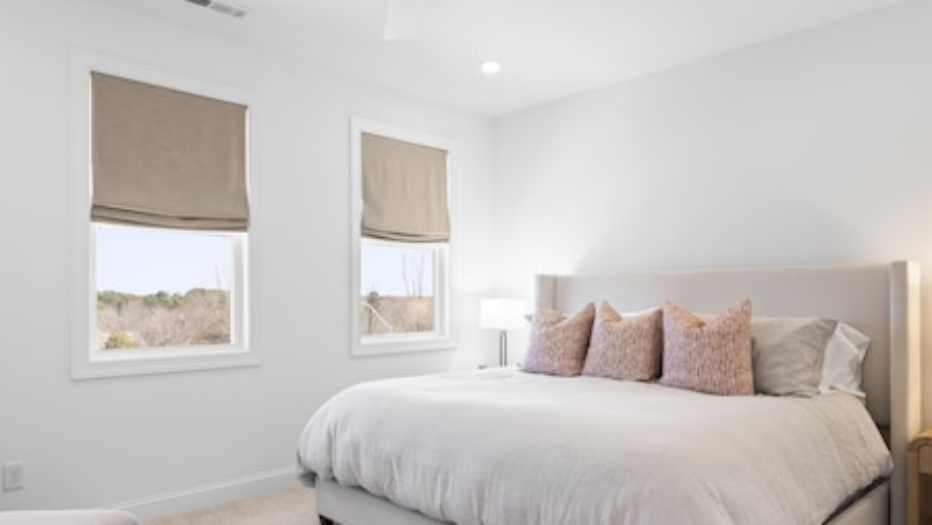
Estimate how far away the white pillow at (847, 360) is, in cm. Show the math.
Endpoints: (848, 323), (839, 393)
Real size ≈ 35.0 cm
Size in the image = sqrt((848 - 839)^2 + (393 - 323)^2) = 71 px
Focal length ≈ 620 px
Distance = focal length * real size / size in the image = 620 * 35.0 / 71 = 305.6 cm
